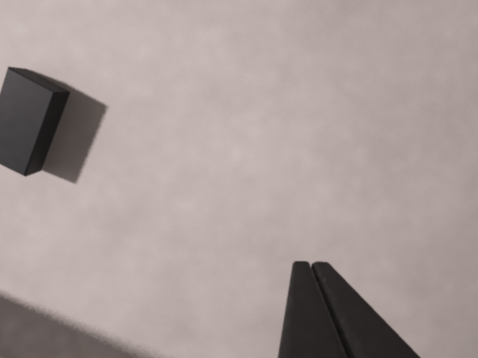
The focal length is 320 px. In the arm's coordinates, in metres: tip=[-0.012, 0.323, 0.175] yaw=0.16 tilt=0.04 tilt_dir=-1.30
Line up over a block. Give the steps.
Block: pixel (24, 121)
Where the gripper would land: (283, 197)
Error right in the picture ≈ -0.150 m
Error up in the picture ≈ 0.046 m
Picture right, in the arm's axes = (cos(yaw), sin(yaw)) = (cos(0.16), sin(0.16)) = (0.987, 0.159)
Picture up, in the arm's axes = (-sin(yaw), cos(yaw)) = (-0.159, 0.987)
Move = error right * picture right + error up * picture up = -0.150 * (0.987, 0.159) + 0.046 * (-0.159, 0.987) = (-0.155, 0.022) m
Goal = tip + move = (-0.012, 0.323) + (-0.155, 0.022) = (-0.167, 0.345) m
Distance to move = sqrt((-0.155)^2 + 0.022^2) = 0.157 m
Lined up to begin with (within 0.02 m)? 0.157 >= 0.02, so no
